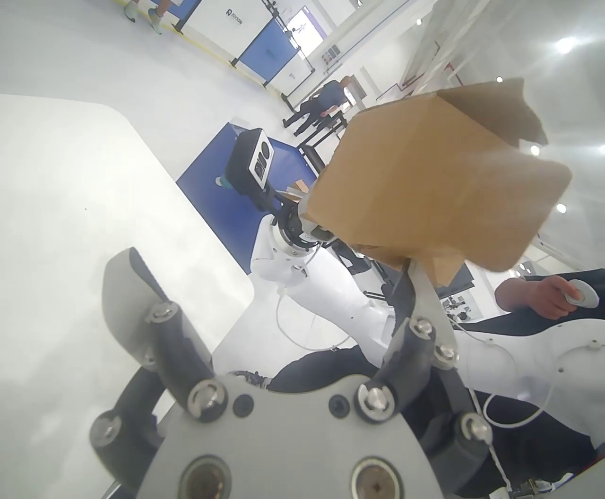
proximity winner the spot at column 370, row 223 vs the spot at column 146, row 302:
The spot at column 146, row 302.
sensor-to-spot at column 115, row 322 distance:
78 mm.
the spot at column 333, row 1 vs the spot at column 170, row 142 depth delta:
2742 mm.
